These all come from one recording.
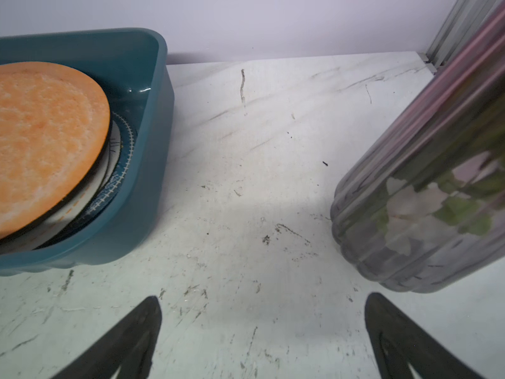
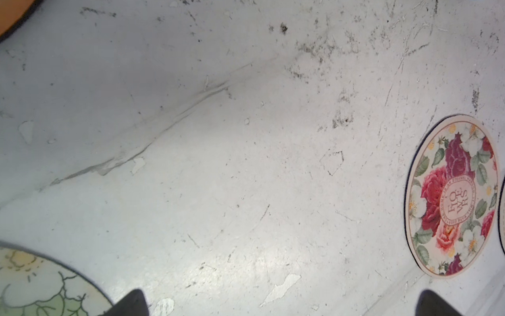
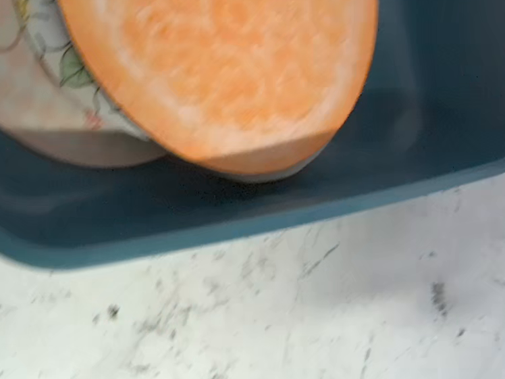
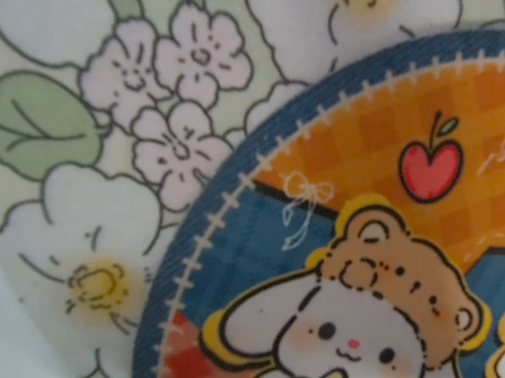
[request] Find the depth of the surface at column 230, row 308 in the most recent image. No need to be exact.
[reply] Roughly 9 centimeters.
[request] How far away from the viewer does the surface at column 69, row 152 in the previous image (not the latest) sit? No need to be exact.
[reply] It's 22 centimeters away.
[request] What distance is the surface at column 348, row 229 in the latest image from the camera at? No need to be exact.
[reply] 8 centimeters.
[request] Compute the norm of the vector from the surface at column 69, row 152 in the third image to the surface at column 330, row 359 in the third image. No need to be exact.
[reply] The distance is about 21 centimeters.
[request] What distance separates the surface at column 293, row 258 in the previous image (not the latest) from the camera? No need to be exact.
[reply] Looks like 32 centimeters.
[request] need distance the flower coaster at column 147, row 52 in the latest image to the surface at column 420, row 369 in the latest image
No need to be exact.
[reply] ~10 centimeters
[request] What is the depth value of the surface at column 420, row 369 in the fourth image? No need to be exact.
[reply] The depth is 9 centimeters.
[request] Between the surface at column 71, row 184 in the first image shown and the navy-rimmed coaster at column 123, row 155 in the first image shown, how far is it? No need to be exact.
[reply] Just about 6 centimeters.
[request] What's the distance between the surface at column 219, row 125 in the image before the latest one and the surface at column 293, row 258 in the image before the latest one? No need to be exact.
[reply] 11 centimeters
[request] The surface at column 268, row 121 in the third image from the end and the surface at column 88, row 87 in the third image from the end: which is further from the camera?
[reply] It's the surface at column 268, row 121 in the third image from the end.
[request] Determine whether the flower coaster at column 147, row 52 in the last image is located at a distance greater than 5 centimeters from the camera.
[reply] Yes
